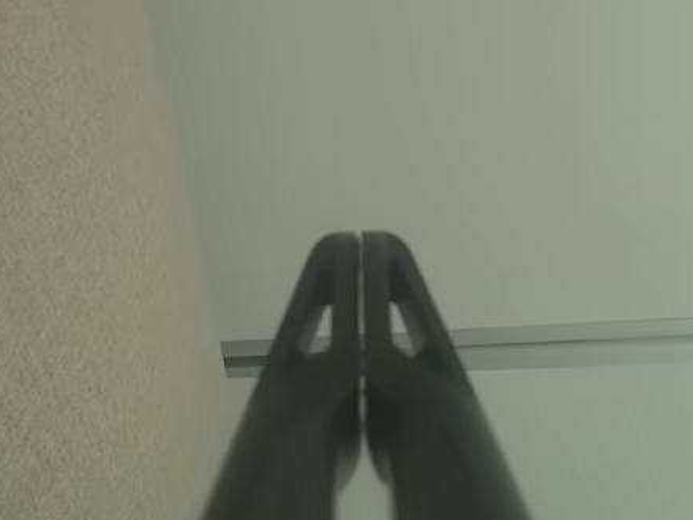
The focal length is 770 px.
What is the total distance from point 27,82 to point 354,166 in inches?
22.04

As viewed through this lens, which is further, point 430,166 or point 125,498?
point 430,166

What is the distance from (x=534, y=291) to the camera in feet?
3.024

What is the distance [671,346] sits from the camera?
955 millimetres

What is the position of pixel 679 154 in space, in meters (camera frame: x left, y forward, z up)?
(-0.357, 0.806, 0.113)

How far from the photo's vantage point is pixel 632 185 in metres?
0.833

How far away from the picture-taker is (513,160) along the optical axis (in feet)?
2.690

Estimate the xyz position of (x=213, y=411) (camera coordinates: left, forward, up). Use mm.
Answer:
(85, 513, -97)

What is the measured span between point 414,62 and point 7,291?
56.6cm

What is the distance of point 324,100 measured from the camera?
78.3 centimetres

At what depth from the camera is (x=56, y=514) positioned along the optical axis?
294 mm

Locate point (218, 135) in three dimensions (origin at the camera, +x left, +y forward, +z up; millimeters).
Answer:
(132, 805, 131)

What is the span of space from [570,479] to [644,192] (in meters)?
0.460

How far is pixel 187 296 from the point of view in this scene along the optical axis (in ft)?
1.562

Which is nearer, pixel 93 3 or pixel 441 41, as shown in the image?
pixel 93 3

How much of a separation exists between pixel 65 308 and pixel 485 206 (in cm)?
61.4

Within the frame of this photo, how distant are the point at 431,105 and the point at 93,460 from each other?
55.3cm

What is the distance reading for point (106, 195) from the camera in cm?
35.0

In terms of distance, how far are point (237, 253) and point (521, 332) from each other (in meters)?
0.360

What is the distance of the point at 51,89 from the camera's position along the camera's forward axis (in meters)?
0.300
